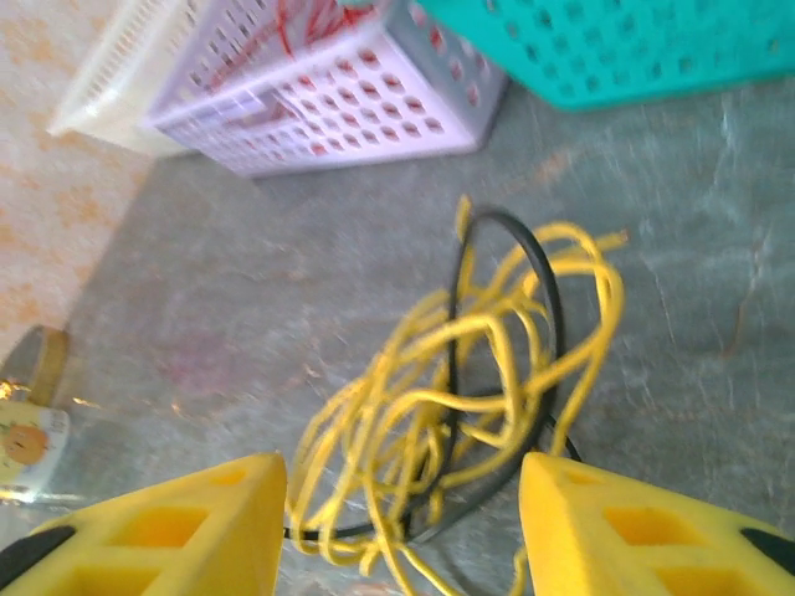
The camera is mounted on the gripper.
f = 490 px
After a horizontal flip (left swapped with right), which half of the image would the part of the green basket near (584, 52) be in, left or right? left
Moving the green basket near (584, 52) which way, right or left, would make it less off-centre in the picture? left
